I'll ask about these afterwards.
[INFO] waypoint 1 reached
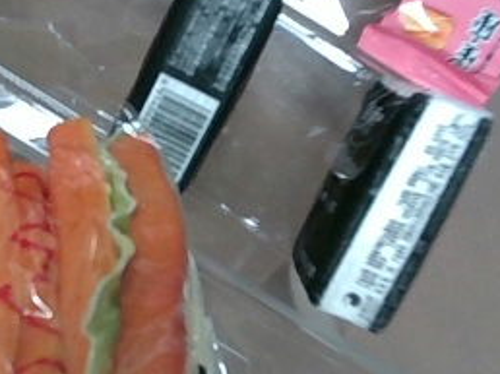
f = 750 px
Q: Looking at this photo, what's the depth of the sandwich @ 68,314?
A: 14.3cm
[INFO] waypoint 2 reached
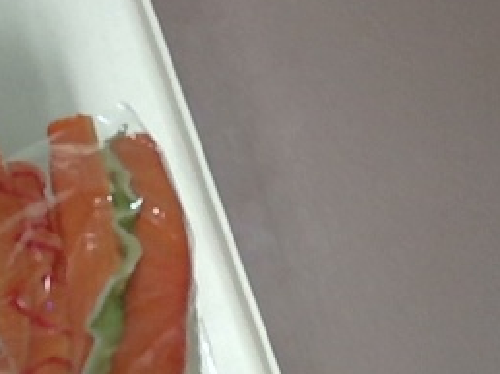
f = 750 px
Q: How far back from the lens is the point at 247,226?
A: 31.5cm
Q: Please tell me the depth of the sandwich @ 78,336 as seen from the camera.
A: 13.1cm
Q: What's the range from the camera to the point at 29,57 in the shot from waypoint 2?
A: 28.9cm
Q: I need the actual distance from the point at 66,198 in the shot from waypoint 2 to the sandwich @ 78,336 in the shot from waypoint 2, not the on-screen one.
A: 3.0cm
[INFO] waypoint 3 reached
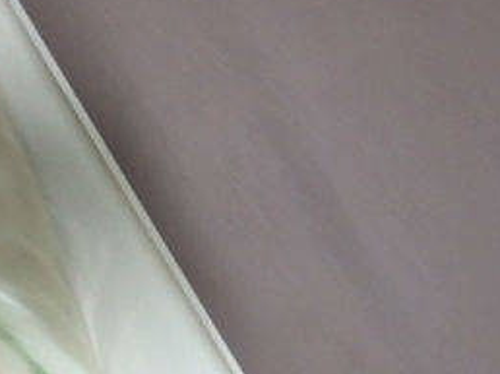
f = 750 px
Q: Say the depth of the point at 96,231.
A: 28.8cm
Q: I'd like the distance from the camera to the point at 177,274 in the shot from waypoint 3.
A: 29.5cm
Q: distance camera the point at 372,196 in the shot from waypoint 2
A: 32.5cm
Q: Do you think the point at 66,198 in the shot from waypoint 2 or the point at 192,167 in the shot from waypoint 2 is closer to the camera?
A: The point at 66,198 in the shot from waypoint 2
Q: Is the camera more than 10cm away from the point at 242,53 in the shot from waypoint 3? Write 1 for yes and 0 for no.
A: 1
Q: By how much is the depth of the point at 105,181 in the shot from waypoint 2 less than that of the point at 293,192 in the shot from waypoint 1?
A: 22.0cm
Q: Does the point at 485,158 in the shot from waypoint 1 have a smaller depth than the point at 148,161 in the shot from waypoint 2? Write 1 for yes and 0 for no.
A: 0
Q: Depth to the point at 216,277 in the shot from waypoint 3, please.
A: 29.9cm
